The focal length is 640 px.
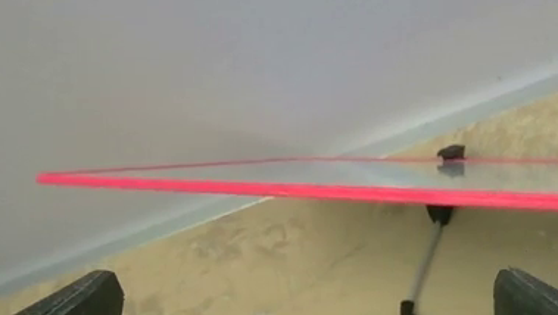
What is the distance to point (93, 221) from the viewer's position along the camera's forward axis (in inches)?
29.89

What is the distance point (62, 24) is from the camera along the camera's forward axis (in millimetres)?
565

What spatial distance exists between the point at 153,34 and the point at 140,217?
0.25 m

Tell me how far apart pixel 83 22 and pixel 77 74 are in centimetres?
5.7

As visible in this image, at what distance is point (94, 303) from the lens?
0.435ft

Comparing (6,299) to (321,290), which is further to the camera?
(6,299)

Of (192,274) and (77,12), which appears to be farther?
(192,274)

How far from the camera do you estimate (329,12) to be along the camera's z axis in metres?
0.56

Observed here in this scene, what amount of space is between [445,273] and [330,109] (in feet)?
0.68

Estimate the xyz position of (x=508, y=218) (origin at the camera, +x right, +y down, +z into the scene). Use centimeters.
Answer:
(19.0, 5.1, 51.7)

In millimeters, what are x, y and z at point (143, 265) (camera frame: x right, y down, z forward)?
(-149, 121, 707)

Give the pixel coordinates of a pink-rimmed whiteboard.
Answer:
(442, 189)

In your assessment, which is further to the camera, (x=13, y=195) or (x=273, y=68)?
(x=13, y=195)

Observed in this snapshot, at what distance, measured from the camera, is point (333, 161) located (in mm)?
684

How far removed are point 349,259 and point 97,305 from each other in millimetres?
453

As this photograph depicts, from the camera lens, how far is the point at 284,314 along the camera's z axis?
0.57 metres

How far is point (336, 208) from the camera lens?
2.033 feet

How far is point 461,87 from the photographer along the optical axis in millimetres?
618
